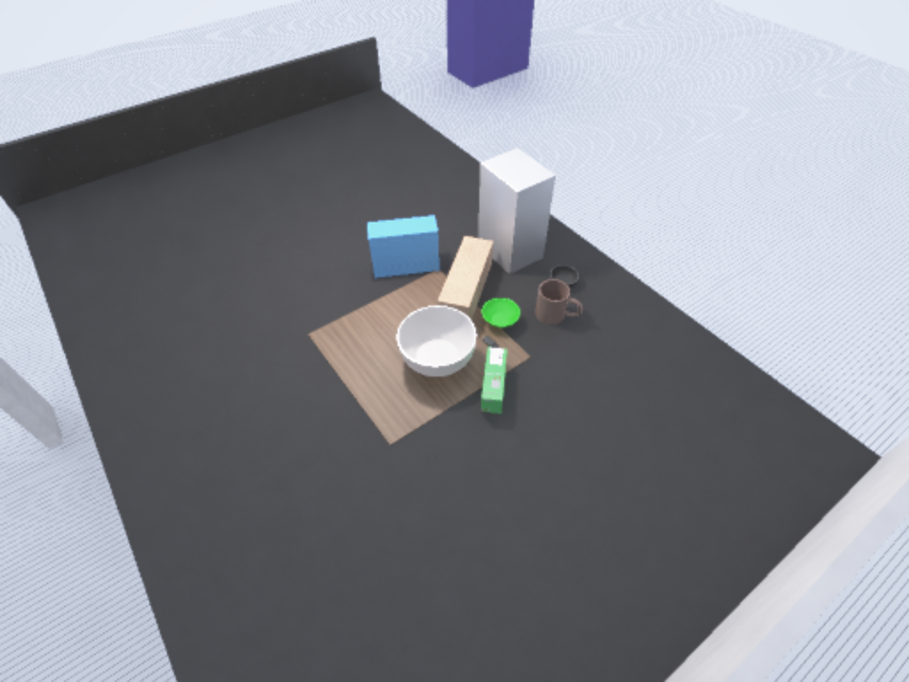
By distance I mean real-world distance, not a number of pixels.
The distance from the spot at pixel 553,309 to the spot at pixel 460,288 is 20.8 cm.
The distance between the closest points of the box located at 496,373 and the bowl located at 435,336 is 2.7 cm.
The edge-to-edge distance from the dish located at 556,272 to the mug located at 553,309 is 4.2 cm.
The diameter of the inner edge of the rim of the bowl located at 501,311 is 8.1 cm.
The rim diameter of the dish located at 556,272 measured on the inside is 6.2 cm.
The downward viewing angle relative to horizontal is 50 degrees.
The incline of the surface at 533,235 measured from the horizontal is 90 degrees.
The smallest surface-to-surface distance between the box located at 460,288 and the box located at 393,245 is 4.8 cm.
